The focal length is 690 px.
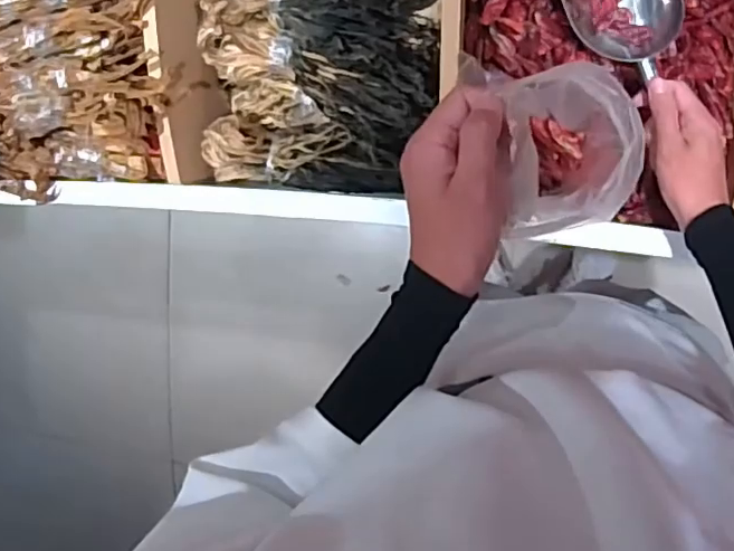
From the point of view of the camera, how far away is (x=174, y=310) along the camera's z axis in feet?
5.534

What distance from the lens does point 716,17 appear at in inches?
20.68

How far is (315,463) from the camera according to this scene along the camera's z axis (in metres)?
0.404

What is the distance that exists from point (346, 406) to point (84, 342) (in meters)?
1.564

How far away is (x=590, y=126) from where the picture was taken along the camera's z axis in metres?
0.516

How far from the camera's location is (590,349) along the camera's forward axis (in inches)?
19.95

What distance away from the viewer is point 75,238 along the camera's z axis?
169.3cm

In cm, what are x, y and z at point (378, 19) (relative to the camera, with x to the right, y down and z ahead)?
(0.7, -23.5, 60.1)

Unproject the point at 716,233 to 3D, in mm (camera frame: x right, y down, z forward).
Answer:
(263, -36, 473)

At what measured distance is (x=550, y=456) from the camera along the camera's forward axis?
0.323 metres

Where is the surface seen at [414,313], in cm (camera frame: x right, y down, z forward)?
(2.8, 2.3, 41.0)

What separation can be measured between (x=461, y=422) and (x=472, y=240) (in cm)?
10.0

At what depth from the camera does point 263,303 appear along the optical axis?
5.583 feet

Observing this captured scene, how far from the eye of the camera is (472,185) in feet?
1.188
